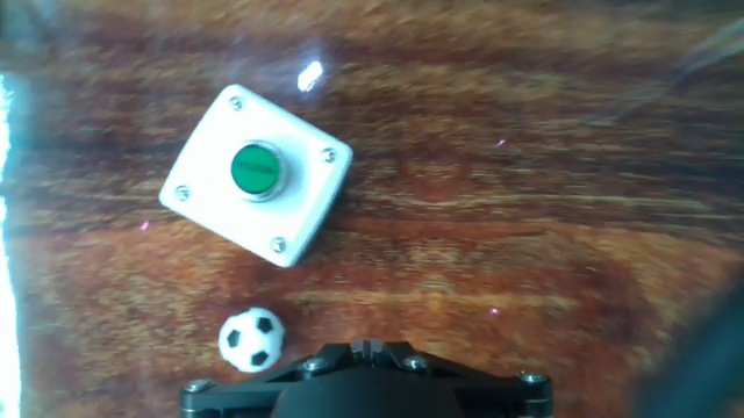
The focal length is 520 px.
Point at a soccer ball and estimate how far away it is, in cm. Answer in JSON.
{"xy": [251, 339], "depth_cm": 28.9}
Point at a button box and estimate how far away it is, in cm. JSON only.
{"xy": [256, 174], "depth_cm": 24.8}
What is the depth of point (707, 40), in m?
0.376
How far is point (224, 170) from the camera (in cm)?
25.7
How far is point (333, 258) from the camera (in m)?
0.332
